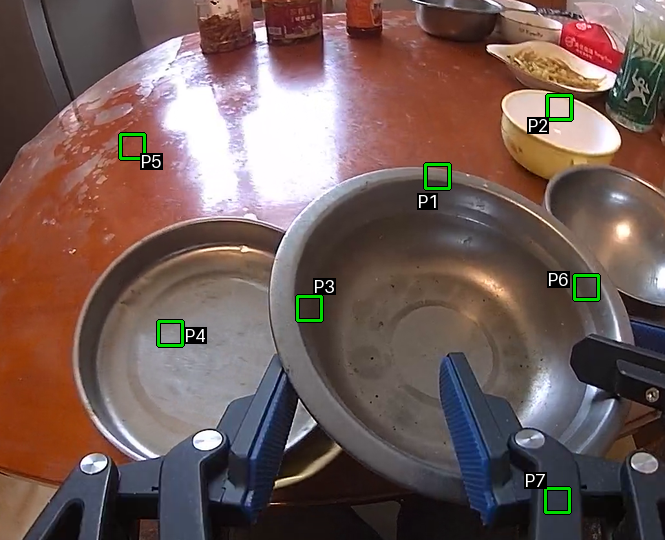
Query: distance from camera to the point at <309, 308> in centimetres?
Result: 14.2
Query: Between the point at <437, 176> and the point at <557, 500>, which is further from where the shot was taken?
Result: point at <437, 176>
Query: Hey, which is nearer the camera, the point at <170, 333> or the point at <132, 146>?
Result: point at <170, 333>
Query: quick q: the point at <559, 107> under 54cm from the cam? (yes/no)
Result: Yes
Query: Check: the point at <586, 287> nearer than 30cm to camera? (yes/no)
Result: Yes
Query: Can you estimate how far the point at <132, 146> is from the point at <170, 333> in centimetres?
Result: 29.9
